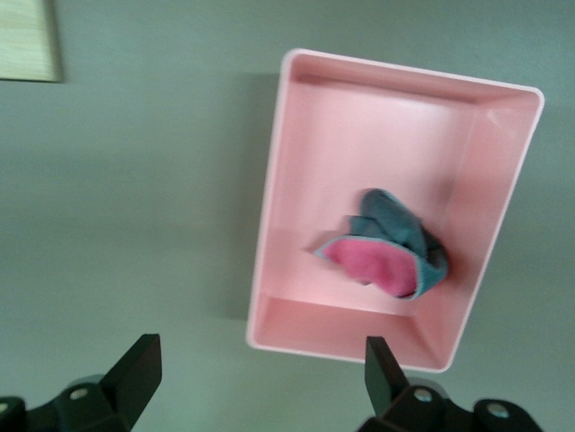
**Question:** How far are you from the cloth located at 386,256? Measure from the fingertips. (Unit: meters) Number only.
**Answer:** 0.275

